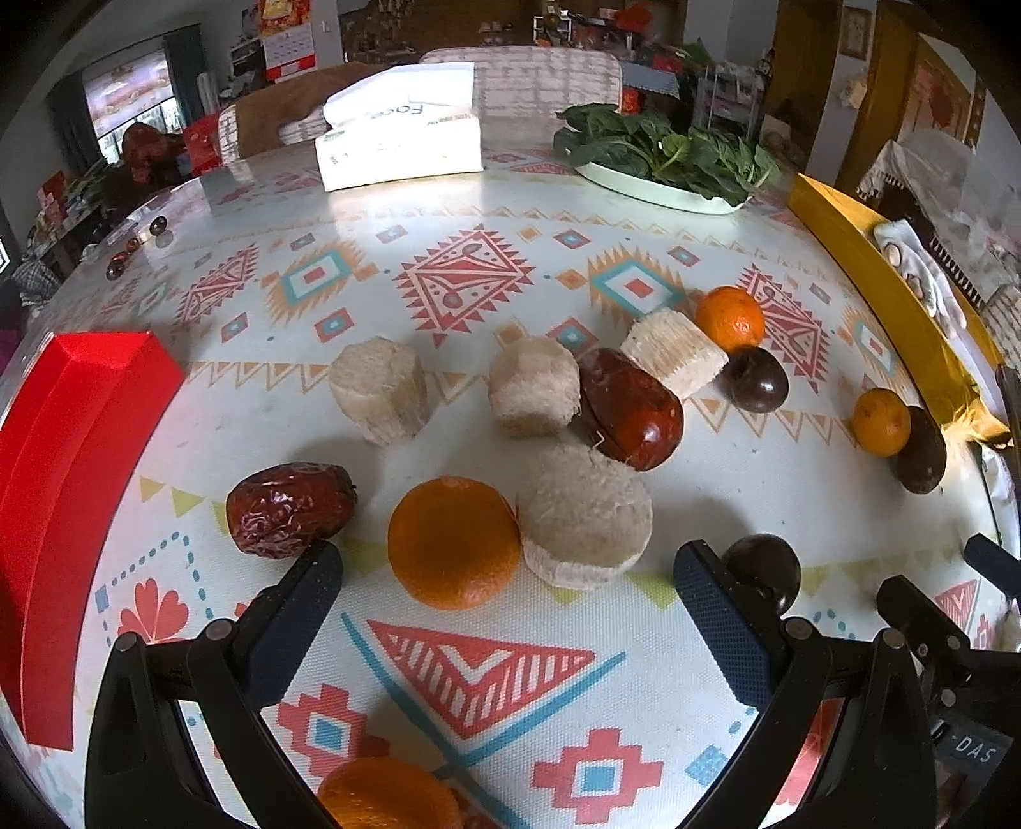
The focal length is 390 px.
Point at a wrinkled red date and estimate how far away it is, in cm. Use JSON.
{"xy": [291, 509], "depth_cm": 9.8}
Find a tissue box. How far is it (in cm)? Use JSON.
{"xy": [399, 137], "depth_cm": 23.7}
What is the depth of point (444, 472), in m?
0.129
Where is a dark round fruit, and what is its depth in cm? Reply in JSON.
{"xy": [764, 569], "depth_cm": 8.8}
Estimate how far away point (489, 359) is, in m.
0.157
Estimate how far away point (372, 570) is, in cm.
11.0
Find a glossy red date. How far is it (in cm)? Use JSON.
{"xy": [629, 408], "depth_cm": 11.1}
